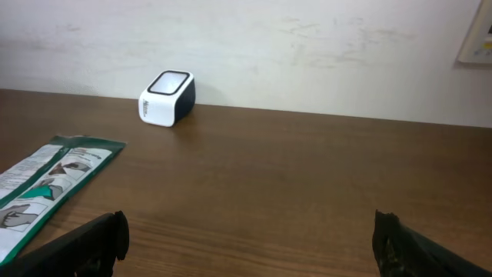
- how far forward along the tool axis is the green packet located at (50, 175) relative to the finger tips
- 8.9 inches.
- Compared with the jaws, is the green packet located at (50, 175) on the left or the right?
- Left, as far as I can tell.
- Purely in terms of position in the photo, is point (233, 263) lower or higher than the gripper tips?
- In the photo, point (233, 263) appears lower than the gripper tips.
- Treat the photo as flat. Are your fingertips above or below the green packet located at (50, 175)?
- In the photo, the fingertips are below the green packet located at (50, 175).
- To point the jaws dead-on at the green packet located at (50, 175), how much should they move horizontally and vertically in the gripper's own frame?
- The gripper should go 11.0 inches left and 5.0 inches down.
